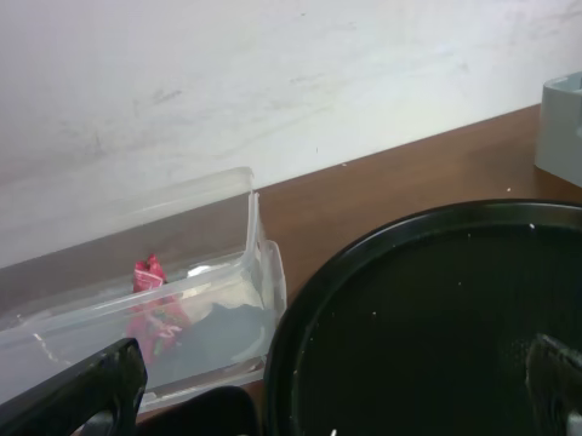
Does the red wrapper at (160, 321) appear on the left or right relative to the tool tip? To center on the red wrapper at (160, 321), the arm must translate left.
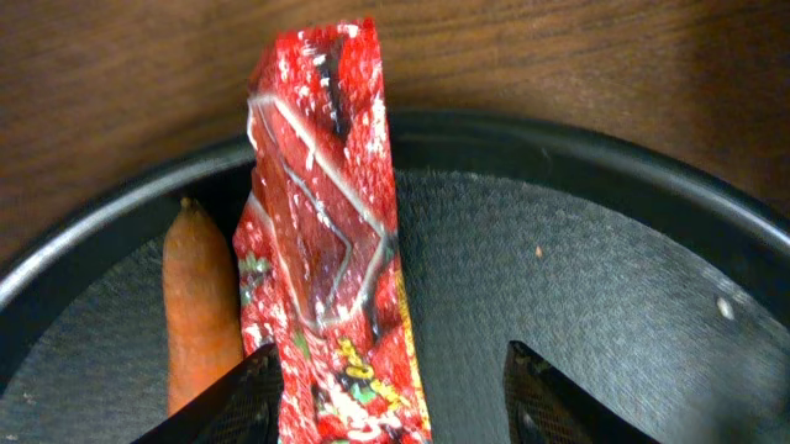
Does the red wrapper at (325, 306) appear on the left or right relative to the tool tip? To center on the red wrapper at (325, 306), the arm must translate left.
